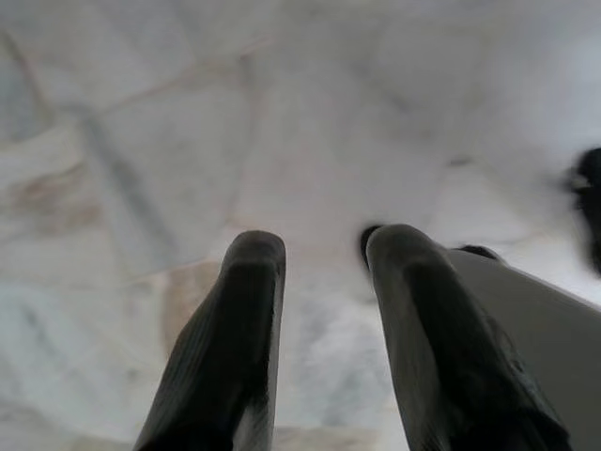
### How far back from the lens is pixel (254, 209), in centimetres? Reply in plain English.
The camera is separated from pixel (254, 209) by 64.4 centimetres.

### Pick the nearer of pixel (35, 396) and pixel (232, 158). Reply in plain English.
Of the two, pixel (35, 396) and pixel (232, 158), the one nearest the camera is pixel (232, 158).

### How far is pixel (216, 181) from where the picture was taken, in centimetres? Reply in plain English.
Seen from the camera, pixel (216, 181) lies at a depth of 65.3 centimetres.

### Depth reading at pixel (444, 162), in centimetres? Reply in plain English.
Pixel (444, 162) sits 57.9 centimetres from the camera.

